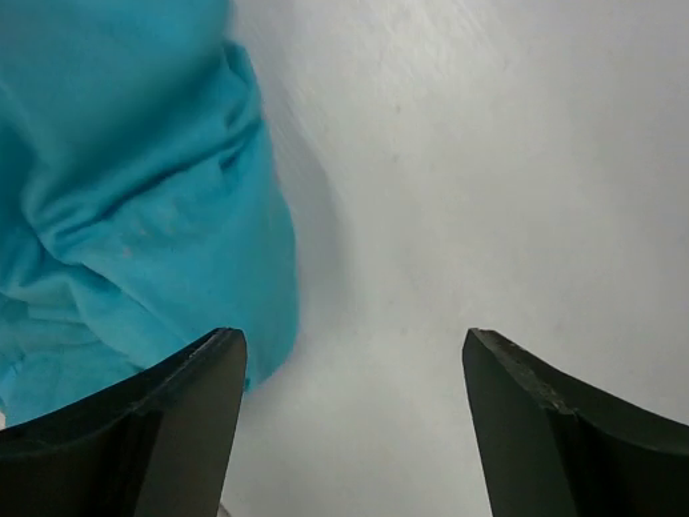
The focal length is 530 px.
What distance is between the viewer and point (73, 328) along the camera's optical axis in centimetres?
25.8

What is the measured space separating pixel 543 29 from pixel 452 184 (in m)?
0.093

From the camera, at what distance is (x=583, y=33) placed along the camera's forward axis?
27.4cm

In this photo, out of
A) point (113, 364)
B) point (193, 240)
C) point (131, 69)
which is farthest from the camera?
point (113, 364)

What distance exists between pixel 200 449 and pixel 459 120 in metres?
0.224

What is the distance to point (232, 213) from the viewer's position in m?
0.243

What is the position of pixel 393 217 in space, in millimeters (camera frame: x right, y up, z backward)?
(27, 22, -285)

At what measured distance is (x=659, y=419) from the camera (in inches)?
3.14

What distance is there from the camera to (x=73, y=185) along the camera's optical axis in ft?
0.783

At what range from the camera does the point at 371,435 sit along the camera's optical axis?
0.975 ft

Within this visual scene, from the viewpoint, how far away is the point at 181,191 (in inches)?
9.48

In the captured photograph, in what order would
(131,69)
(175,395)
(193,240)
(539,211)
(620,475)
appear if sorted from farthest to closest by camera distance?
1. (539,211)
2. (193,240)
3. (131,69)
4. (175,395)
5. (620,475)

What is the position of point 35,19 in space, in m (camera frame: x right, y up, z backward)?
(-0.120, 0.093, -0.204)

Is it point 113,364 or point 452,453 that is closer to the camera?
point 113,364

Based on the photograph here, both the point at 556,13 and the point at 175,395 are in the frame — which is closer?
the point at 175,395

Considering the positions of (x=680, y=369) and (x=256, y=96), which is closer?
(x=256, y=96)

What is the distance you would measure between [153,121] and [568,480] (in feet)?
0.719

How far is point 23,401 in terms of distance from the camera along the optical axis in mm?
261

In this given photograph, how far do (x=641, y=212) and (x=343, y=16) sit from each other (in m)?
0.192

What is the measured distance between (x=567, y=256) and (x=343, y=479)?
0.178 metres

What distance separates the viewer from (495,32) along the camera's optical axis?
275 millimetres

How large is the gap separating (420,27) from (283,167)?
4.06 inches

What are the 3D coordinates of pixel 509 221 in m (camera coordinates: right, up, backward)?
(0.090, 0.020, -0.284)
